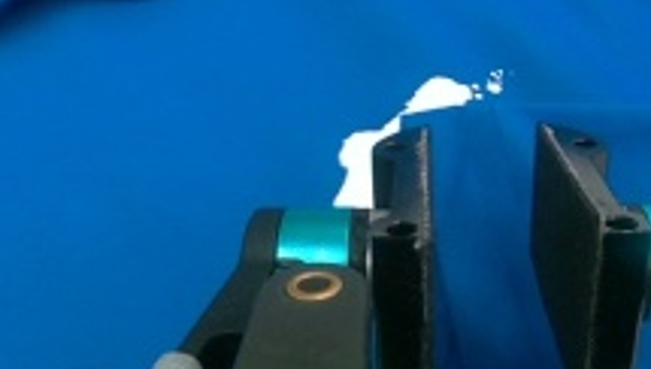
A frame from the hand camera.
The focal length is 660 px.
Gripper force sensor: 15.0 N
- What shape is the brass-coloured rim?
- It is a round ring.
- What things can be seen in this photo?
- A black gripper with a teal part, a blue surface that looks like fabric, and an irregular white patch are in view.
- How big is the depth gap between the spot at (298, 34) and the spot at (298, 228), in cm?
- 8.2 cm.
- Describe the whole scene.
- A black two-jawed gripper with a teal section reaches in from the bottom of the view, its jaws held apart. Behind it, a smooth blue surface that looks like fabric fills the background. A jagged bright white patch shows on the blue near the left jaw.
- What's the distance to the point @ (155, 52) from the camera position, in cm?
- 17.9 cm.
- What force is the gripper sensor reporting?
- The gripper force sensor reports 15.0 N.
- How far are the spot at (298, 34) and the spot at (446, 16) from each other, in cm?
- 3.8 cm.
